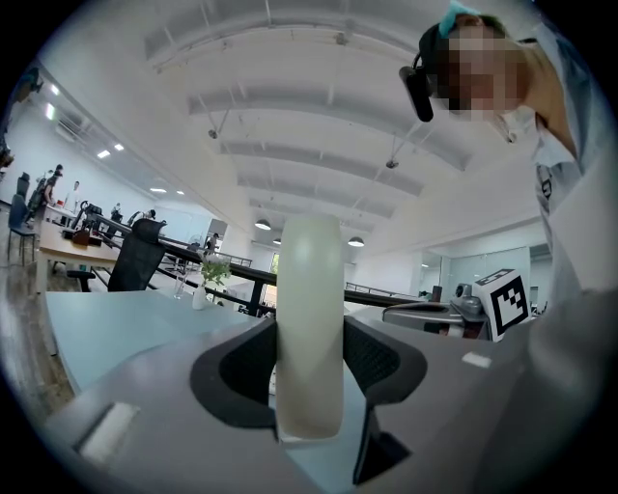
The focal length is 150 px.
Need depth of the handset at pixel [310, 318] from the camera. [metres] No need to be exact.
0.1
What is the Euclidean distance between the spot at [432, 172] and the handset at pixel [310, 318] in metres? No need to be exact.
4.0
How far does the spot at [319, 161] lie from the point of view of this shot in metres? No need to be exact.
3.3
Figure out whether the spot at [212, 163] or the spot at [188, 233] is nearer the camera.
spot at [212, 163]
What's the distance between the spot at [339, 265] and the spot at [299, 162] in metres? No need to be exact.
3.9
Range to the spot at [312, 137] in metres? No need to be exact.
2.7
